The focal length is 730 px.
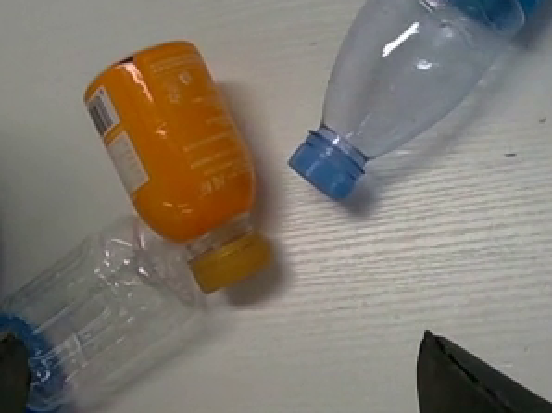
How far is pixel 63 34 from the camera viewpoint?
1.467 ft

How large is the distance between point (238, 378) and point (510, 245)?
0.495 ft

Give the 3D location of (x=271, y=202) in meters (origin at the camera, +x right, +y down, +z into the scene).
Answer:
(-0.003, -0.001, 0.386)

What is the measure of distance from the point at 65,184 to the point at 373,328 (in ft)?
0.65

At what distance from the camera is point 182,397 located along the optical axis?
378mm

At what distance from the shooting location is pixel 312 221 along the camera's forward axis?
1.240 ft

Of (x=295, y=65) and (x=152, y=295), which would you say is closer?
(x=152, y=295)

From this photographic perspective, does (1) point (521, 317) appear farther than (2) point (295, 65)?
No

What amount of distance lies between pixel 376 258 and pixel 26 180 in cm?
21.6

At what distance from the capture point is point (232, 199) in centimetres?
34.5

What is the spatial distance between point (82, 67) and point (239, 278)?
177 mm

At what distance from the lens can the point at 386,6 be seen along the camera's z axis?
354 mm

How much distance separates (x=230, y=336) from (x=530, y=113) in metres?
0.19

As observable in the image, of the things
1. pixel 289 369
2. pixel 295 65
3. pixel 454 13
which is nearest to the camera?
pixel 454 13

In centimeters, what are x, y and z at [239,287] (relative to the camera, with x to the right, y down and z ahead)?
(-1.9, 4.3, 38.1)

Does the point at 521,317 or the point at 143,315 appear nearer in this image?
the point at 521,317

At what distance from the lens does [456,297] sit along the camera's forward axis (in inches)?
13.75

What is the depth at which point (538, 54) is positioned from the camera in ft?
1.19

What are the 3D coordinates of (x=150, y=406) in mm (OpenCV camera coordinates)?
(-68, 108, 382)

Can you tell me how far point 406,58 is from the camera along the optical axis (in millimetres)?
350

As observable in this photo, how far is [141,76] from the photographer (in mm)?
340

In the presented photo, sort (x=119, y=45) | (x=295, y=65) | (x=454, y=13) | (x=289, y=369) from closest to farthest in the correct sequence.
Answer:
(x=454, y=13)
(x=289, y=369)
(x=295, y=65)
(x=119, y=45)

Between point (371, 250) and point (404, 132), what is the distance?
60 mm
